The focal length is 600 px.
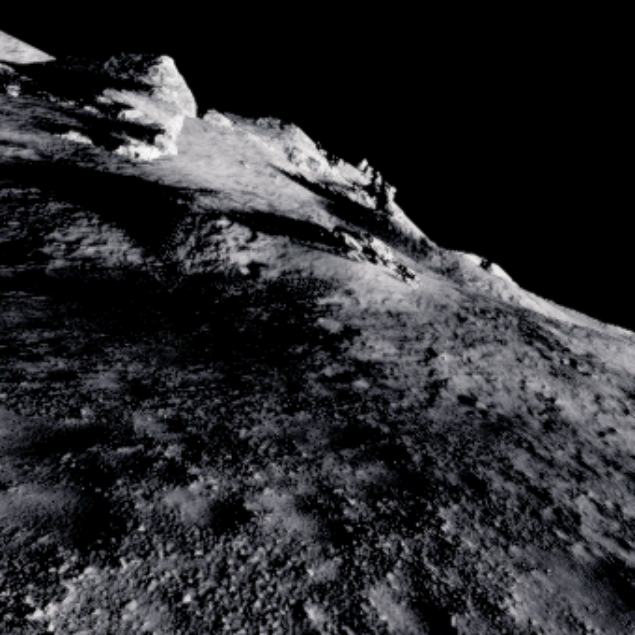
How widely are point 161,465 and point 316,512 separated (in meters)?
1.64

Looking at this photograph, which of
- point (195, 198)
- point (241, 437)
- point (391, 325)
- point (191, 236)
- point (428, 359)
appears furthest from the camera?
point (195, 198)

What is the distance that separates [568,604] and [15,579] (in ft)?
14.9

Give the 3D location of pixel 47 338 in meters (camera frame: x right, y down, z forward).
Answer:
(-4.50, 0.42, 10.64)

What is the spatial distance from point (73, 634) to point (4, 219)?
894 inches

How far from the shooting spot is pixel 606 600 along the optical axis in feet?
17.7

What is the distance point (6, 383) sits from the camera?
7.52 metres

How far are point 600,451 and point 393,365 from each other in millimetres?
5834

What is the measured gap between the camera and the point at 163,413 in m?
7.83

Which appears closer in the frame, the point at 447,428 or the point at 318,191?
the point at 447,428

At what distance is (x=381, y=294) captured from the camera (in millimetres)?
27864

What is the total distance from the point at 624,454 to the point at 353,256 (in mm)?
21359

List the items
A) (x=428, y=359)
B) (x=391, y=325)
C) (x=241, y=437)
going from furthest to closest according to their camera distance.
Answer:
(x=391, y=325) → (x=428, y=359) → (x=241, y=437)

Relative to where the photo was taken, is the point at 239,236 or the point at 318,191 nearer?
the point at 239,236

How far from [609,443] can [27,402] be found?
1261cm

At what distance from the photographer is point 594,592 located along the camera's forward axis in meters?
5.51

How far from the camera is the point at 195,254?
25.5m

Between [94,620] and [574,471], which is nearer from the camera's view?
[94,620]

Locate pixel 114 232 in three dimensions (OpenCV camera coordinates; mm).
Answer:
(-8073, -3328, 25674)

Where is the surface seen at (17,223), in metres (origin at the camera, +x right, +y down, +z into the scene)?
(-10.64, -3.27, 23.16)

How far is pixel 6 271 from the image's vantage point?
56.9 feet

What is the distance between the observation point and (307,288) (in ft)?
84.0

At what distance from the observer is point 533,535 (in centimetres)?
666
